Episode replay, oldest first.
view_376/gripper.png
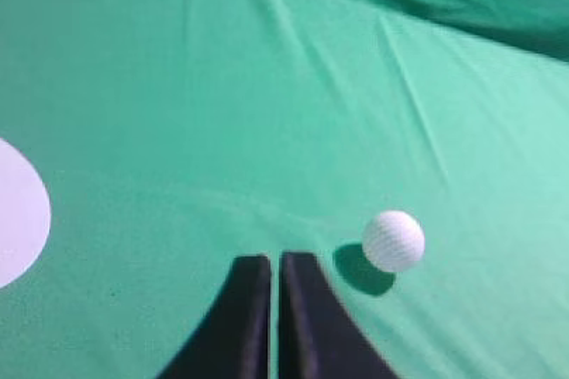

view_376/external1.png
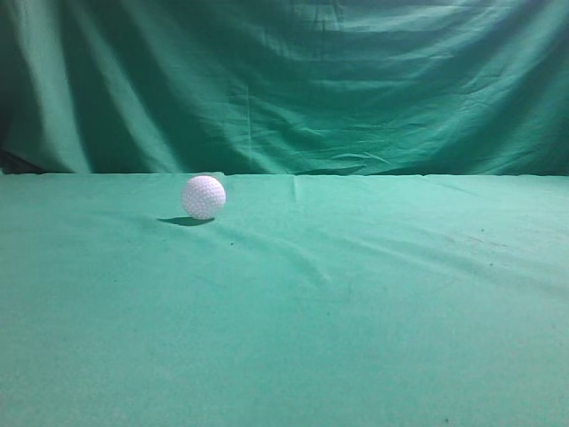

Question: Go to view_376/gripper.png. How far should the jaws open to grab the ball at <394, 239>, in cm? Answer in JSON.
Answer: {"estimate_cm": 3.9}

